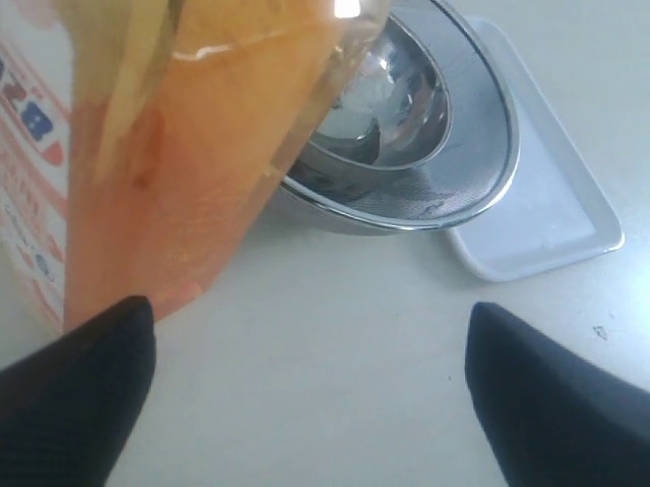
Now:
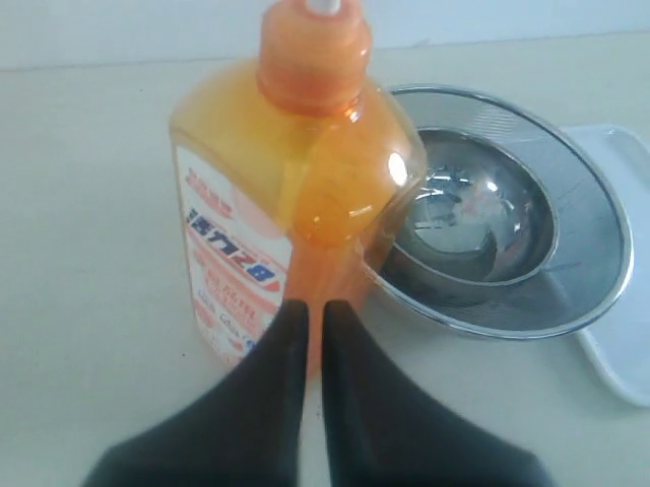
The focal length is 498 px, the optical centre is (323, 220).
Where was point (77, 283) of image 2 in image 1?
out of view
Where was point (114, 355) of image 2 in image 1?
out of view
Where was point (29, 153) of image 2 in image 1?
out of view
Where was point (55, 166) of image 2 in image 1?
out of view
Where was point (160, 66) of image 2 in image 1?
out of view
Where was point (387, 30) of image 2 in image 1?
out of view
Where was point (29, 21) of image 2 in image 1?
out of view
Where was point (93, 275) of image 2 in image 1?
out of view
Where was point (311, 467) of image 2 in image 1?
hidden
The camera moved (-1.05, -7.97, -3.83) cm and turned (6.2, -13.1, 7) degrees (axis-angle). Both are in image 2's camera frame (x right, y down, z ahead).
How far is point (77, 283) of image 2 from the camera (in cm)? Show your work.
Match in image 1: out of view, so can't triangulate
Estimated depth ≈ 35.0 cm
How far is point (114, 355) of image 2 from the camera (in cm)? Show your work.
Match in image 1: out of view, so can't triangulate
Estimated depth ≈ 32.3 cm
